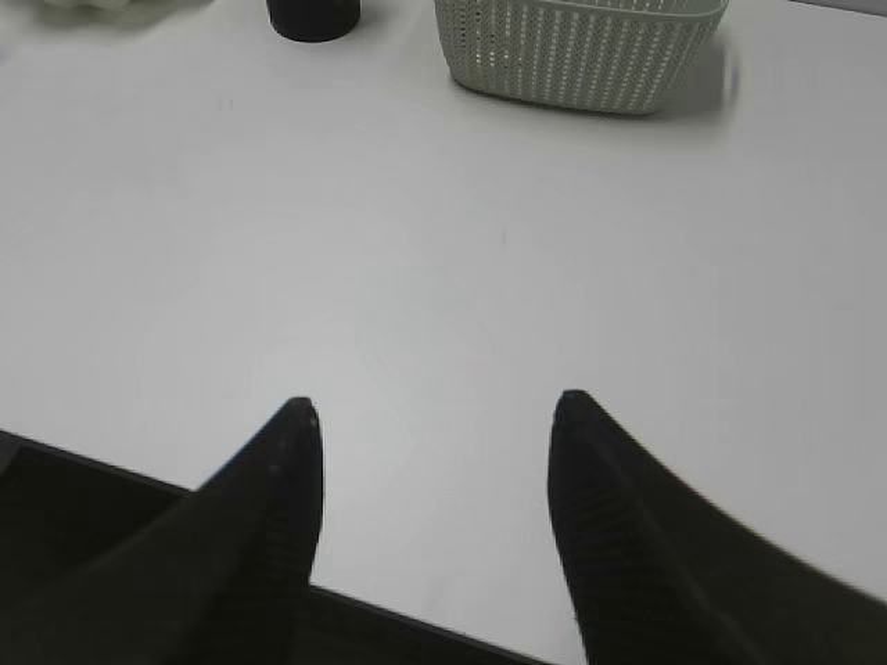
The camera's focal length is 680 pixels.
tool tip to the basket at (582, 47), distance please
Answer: 408 mm
